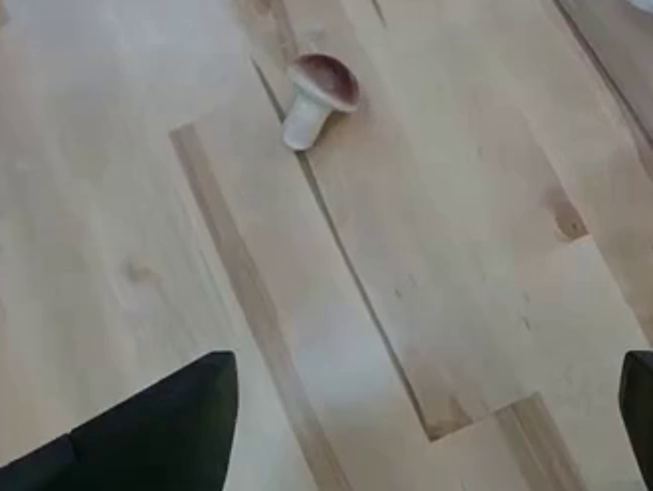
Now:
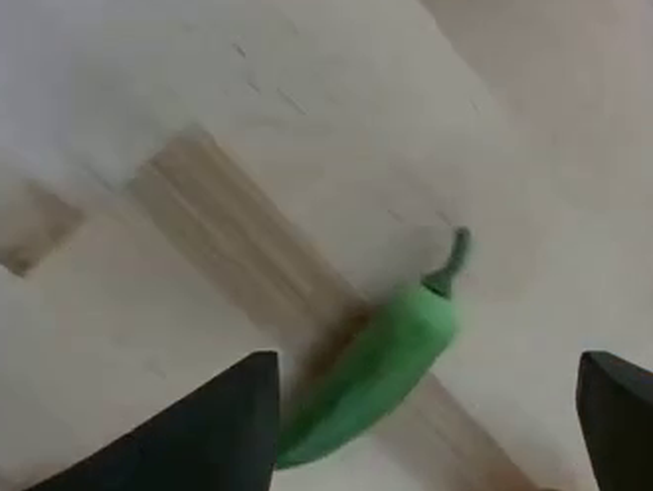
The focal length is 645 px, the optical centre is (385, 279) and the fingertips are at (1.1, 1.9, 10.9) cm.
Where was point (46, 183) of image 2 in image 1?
[459, 400]
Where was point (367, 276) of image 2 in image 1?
out of view
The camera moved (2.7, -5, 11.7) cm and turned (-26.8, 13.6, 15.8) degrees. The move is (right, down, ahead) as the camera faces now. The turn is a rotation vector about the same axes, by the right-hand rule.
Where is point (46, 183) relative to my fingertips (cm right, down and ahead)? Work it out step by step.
In image 1: (459, 400)
Lens distortion: small
With the camera's turn undone = (459, 400) rotated by (26.8, -13.6, -15.8) degrees = (292, 91)
Disparity in x = 292 - 46 = 246 px
Pixels from centre = 292 - 385 = -93 px
Depth = (focal length * move right - pixels from centre * move ahead) / disparity = (645 * 2.7 - (-93) * 11.7) / 246 = (1741.5 - (-1088.1)) / 246 = 2829.6 / 246 = 11.5 cm
Right of the camera = (x - centre x) * depth / focal length = (46 - 385) * 11.5 / 645 = -6.0 cm
Down from the camera = (y - centre y) * depth / focal length = (183 - 279) * 11.5 / 645 = -1.7 cm
From the fingertips = (right, down, depth) - fingertips = (-6.0, -1.7, 11.5) - (1.1, 1.9, 10.9) = (-7.1, -3.6, 0.6) cm
Would closing now pinch that exact spot? no
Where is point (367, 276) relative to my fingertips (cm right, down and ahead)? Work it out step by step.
In image 1: out of view, so can't triangulate
Estimated depth ~ 12.7 cm
Right of the camera = (x - centre x) * depth / focal length = (367 - 385) * 12.7 / 645 = -0.4 cm
Down from the camera = (y - centre y) * depth / focal length = (276 - 279) * 12.7 / 645 = -0.1 cm
From the fingertips = (right, down, depth) - fingertips = (-0.4, -0.1, 12.7) - (1.1, 1.9, 10.9) = (-1.5, -2.0, 1.8) cm
Would closing now pinch that exact spot? no
